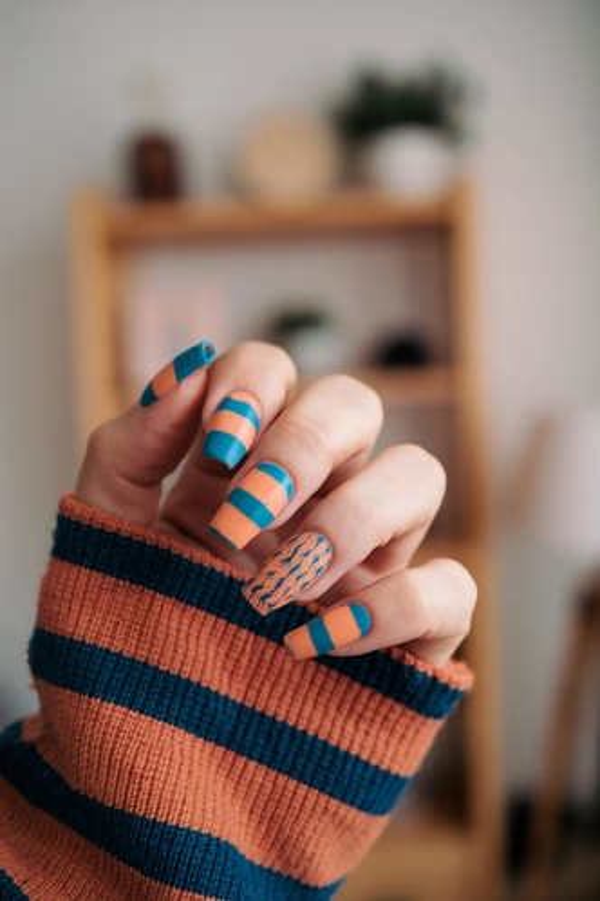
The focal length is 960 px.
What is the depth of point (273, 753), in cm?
44.8
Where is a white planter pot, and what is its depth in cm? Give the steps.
Position in the image: (411, 163)
Endpoints: (364, 157), (456, 168)
Span in pixels = √((456 − 364)² + (168 − 157)²) = 93 px
Real span ≈ 15.0 cm
Depth = focal length × real span ÷ span in pixels = 960 × 15.0 ÷ 93 = 154.8 cm
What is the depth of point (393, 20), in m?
1.750
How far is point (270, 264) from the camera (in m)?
1.776
